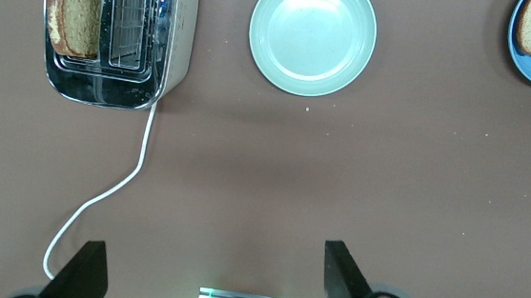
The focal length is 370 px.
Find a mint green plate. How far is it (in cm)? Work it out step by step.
Pixel: (312, 23)
Opposite edges: (250, 32), (376, 32)
Span in pixels = 376 - 250 = 126 px
Physical span ≈ 19.7 cm
Distance = focal length * physical span / span in pixels = 370 * 19.7 / 126 = 57.8 cm
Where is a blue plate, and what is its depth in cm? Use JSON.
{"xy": [528, 64], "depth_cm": 59.0}
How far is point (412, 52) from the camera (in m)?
0.605
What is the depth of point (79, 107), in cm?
65.0
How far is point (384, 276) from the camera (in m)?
0.708
